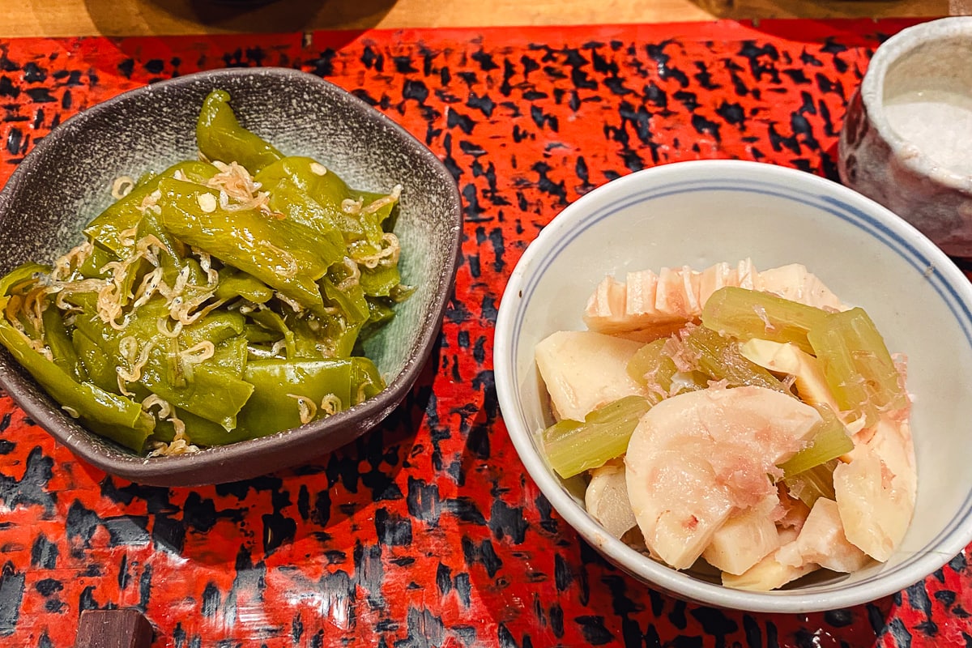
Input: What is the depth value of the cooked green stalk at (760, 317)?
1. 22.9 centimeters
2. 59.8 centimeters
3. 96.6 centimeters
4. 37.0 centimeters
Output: 1
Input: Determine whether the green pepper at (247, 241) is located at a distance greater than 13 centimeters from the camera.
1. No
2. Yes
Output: 2
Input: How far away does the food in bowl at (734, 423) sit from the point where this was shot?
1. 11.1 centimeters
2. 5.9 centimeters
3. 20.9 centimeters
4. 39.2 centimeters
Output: 3
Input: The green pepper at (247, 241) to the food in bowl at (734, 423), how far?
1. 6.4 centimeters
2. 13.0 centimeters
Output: 2
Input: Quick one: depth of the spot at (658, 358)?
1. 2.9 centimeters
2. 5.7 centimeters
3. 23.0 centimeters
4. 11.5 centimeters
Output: 3
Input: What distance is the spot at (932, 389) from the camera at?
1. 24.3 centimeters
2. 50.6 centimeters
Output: 1
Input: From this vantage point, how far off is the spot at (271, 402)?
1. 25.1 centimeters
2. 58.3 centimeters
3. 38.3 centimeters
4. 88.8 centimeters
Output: 1
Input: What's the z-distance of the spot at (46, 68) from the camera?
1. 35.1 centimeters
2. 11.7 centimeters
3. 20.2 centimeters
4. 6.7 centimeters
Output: 1
